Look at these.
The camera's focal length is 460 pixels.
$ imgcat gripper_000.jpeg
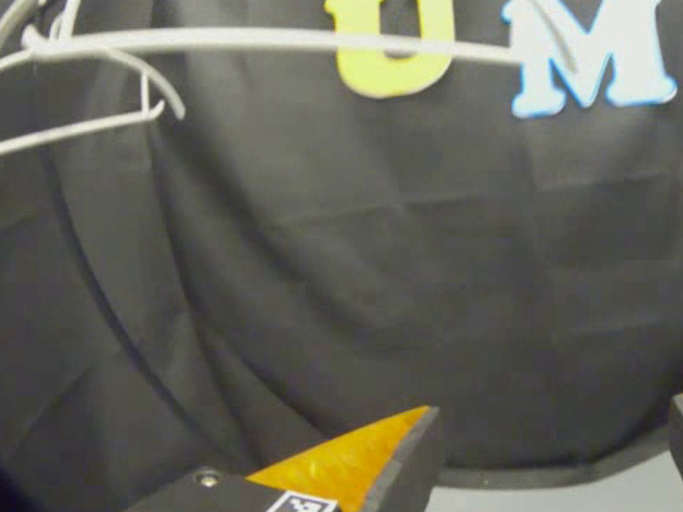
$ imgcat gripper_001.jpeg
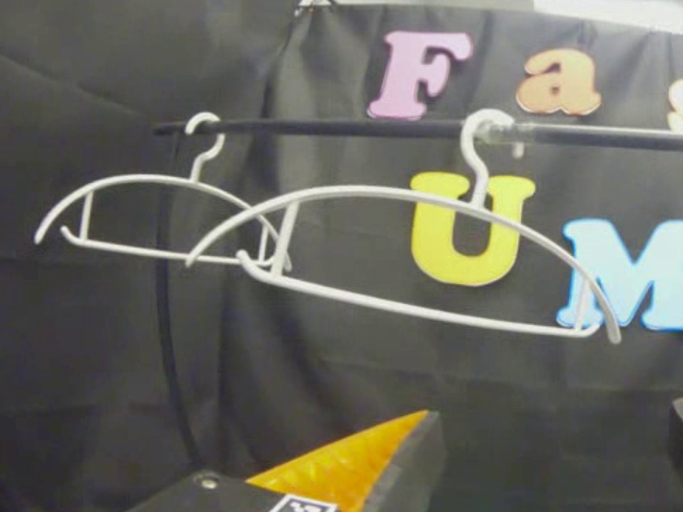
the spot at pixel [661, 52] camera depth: 88.0 centimetres
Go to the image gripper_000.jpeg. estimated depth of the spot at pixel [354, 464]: 11.2 centimetres
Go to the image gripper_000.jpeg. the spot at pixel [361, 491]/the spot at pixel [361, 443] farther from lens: the spot at pixel [361, 443]
